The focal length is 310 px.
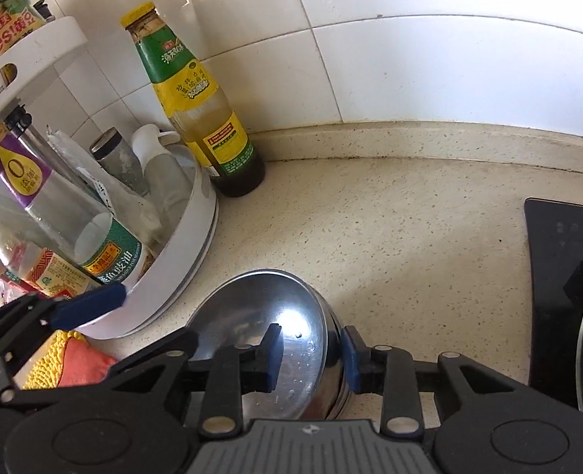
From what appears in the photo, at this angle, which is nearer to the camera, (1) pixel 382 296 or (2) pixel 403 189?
(1) pixel 382 296

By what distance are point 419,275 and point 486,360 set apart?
0.094 meters

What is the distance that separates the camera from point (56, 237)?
0.224 metres

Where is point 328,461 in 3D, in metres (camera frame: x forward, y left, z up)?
(0.044, -0.006, -0.039)

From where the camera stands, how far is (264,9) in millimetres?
254

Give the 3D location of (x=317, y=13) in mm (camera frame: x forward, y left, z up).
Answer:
(244, -21, 216)

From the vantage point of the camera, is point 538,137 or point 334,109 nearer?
point 538,137

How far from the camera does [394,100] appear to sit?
299mm

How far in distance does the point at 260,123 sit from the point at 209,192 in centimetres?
11.2

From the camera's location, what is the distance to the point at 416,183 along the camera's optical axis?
0.312 metres

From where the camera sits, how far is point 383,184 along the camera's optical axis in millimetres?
326

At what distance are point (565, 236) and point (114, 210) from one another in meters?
0.435

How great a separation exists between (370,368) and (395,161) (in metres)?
0.298

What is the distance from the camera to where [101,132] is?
0.492 meters

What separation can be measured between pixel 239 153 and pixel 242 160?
0.011 metres

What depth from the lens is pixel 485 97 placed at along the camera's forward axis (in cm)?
24.8

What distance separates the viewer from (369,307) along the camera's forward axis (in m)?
0.249

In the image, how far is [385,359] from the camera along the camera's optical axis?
0.090 m

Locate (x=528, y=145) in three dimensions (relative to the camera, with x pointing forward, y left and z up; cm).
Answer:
(25.1, -24.9, 10.3)

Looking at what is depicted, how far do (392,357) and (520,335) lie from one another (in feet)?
0.584

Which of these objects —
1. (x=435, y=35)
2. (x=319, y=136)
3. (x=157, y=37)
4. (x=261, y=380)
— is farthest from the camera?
(x=319, y=136)

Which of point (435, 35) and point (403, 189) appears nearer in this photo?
point (435, 35)

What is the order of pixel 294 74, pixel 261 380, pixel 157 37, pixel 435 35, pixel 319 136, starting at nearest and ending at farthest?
1. pixel 261 380
2. pixel 435 35
3. pixel 157 37
4. pixel 294 74
5. pixel 319 136
